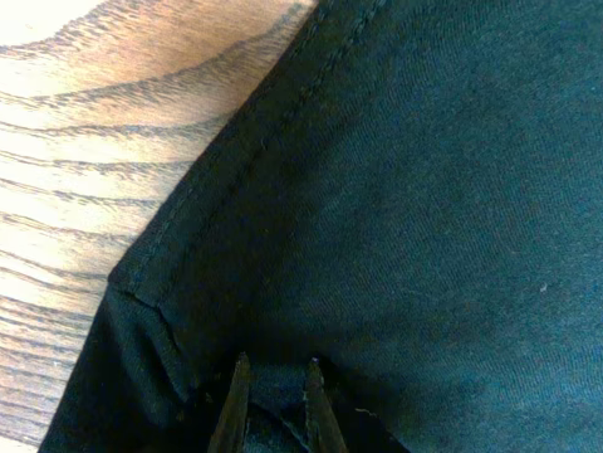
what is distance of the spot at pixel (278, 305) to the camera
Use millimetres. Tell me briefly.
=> Depth: 95 millimetres.
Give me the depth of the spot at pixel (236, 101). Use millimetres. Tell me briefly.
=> 85 millimetres from the camera.
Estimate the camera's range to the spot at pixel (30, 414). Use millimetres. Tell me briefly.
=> 103 millimetres.
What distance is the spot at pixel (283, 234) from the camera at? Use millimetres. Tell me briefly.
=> Its depth is about 92 millimetres.
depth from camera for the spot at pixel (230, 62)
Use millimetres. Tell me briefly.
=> Approximately 83 millimetres.
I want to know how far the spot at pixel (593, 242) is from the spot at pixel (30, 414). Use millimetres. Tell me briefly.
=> Best guess: 144 millimetres.
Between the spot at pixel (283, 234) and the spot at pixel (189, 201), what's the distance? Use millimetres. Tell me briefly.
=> My estimate is 22 millimetres.
